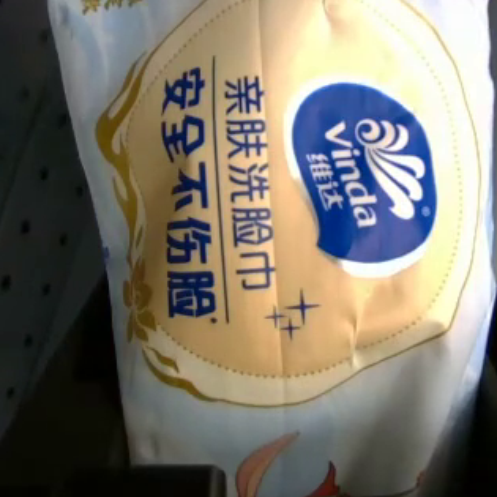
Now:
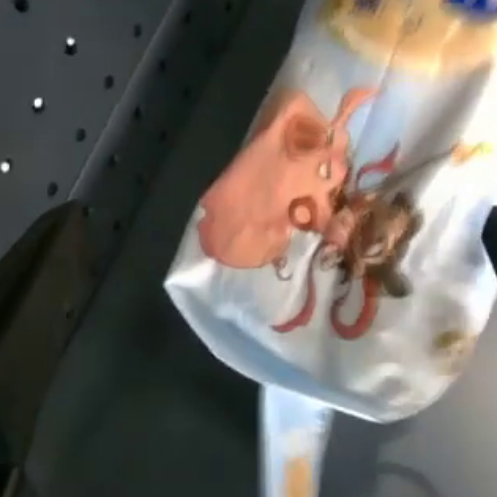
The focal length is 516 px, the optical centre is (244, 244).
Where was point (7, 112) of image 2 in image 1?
out of view
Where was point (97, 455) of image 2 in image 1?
out of view
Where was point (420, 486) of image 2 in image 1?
out of view
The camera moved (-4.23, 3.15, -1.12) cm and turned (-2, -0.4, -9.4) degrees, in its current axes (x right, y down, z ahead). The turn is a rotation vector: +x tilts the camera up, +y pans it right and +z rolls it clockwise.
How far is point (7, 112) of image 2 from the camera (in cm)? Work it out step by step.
In image 1: out of view, so can't triangulate
Estimated depth: about 18.3 cm
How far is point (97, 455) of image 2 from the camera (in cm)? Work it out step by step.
In image 1: out of view, so can't triangulate
Estimated depth: about 24.2 cm
